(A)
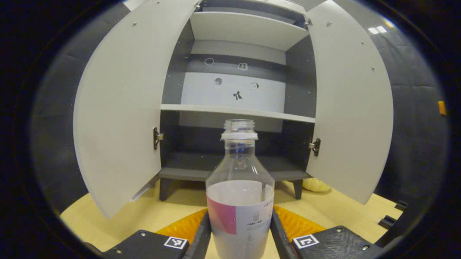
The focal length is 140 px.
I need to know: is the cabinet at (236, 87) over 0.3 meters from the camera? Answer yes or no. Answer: yes
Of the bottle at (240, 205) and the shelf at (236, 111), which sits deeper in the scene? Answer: shelf
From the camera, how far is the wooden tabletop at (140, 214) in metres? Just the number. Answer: 0.255
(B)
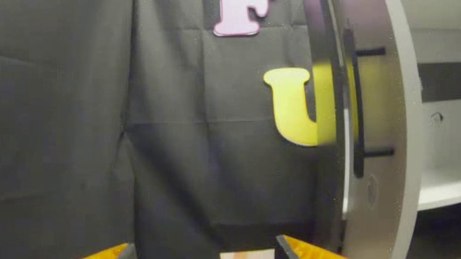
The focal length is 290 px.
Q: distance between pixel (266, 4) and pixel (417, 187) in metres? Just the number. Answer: 1.066
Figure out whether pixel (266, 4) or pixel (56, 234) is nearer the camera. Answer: pixel (56, 234)
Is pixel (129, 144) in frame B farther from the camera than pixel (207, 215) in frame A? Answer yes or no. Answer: yes
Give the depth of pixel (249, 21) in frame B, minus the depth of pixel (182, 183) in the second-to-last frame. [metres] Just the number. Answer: 0.589
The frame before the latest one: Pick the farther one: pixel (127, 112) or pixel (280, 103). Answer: pixel (280, 103)
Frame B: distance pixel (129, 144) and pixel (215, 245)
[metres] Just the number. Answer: 0.560
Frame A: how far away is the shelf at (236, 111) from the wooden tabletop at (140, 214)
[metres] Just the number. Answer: 0.422
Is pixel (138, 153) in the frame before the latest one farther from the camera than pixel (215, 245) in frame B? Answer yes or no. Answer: no
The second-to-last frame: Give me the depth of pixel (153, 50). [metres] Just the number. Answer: 0.240
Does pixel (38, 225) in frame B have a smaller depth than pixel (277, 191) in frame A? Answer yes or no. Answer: no
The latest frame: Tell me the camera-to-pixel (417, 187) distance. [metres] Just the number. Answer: 0.210
